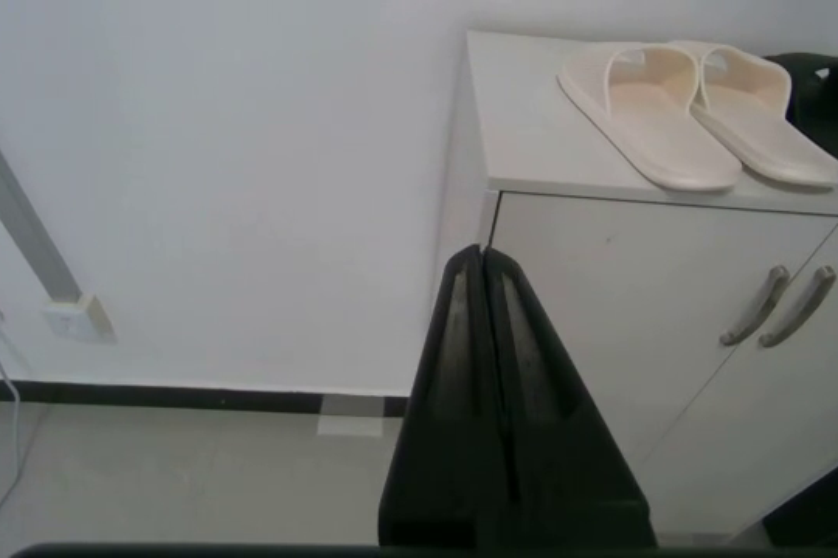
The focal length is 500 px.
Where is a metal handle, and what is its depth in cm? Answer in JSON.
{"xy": [772, 340], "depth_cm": 38.7}
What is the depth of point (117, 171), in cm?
55.8
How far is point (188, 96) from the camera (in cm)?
50.4
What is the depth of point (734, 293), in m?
0.361
